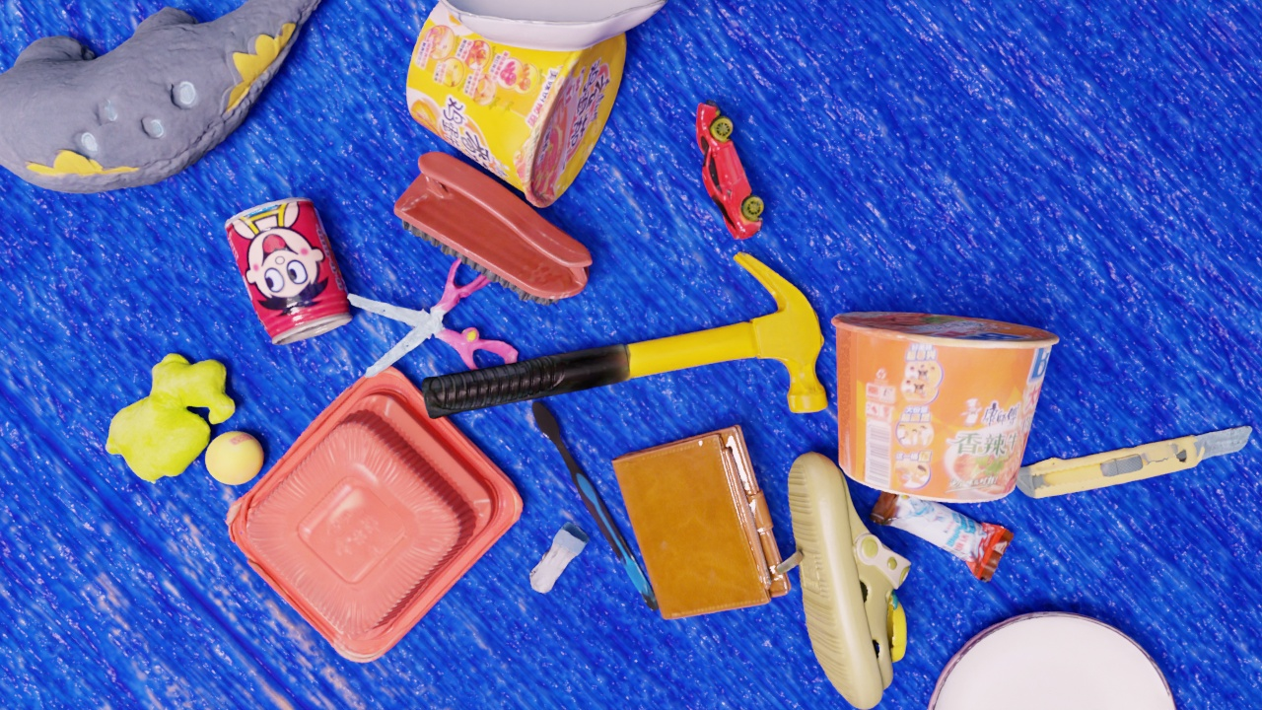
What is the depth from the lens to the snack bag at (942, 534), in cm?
69.6
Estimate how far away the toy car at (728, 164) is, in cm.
67.6
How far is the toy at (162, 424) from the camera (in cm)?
68.4
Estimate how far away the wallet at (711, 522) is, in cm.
67.4
